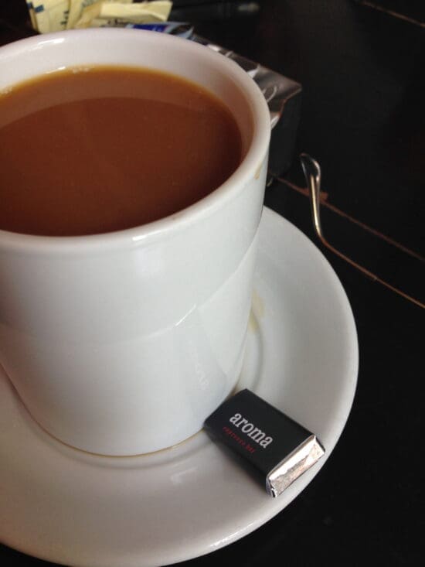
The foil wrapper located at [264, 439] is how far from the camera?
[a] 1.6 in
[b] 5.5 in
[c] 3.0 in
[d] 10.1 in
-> [d] 10.1 in
